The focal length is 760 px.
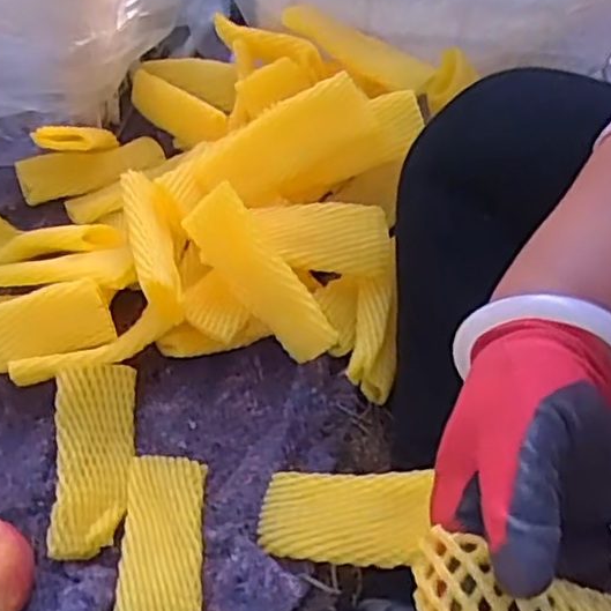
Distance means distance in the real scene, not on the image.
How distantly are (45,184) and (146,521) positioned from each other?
0.357 metres

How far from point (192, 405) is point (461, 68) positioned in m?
0.392

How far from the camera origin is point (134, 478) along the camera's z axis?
1.901ft

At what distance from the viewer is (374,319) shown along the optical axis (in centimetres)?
63.1

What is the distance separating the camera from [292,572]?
551 millimetres

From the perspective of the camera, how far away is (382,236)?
651 millimetres

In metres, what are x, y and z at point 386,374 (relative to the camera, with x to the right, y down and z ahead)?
(0.061, 0.055, 0.621)

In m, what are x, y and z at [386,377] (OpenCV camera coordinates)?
(0.061, 0.057, 0.620)

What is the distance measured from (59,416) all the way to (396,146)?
361mm

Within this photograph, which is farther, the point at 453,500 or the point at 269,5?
the point at 269,5

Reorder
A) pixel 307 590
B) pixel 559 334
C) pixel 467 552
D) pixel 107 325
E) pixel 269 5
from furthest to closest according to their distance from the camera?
pixel 269 5 > pixel 107 325 > pixel 307 590 > pixel 559 334 > pixel 467 552

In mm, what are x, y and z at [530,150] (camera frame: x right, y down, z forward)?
(163, -115, 598)

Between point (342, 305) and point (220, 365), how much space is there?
4.69 inches

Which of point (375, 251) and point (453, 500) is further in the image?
point (375, 251)

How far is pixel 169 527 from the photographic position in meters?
0.554

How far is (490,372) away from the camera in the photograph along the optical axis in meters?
0.346

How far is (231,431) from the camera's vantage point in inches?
25.06

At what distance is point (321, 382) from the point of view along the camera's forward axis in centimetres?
63.0

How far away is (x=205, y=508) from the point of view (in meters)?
0.581

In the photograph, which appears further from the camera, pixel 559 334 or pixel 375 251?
pixel 375 251

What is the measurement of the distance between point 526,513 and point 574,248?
6.59 inches

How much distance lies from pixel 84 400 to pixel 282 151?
0.264 meters

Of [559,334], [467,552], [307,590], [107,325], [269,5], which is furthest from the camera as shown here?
[269,5]
